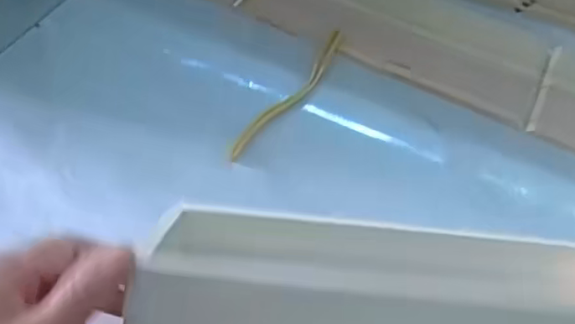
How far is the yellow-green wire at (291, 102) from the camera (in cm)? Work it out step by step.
Endpoints: (341, 38), (230, 161)
Actual size ≈ 13.9 cm
Size in the image = √((341 − 230)² + (161 − 38)²) = 166 px
Focal length ≈ 590 px
Distance from the camera = focal length × actual size ÷ size in the image = 590 × 13.9 ÷ 166 = 49.4 cm
